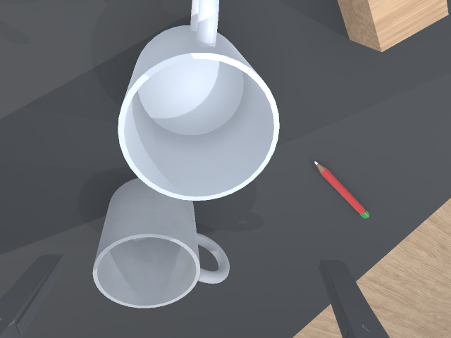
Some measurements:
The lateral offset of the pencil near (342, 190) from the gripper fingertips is 12.3 cm right.
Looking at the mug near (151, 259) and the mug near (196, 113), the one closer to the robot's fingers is the mug near (196, 113).
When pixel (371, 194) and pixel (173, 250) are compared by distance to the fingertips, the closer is pixel (173, 250).
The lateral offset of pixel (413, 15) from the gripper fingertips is 12.8 cm right.
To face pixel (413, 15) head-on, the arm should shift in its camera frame up.
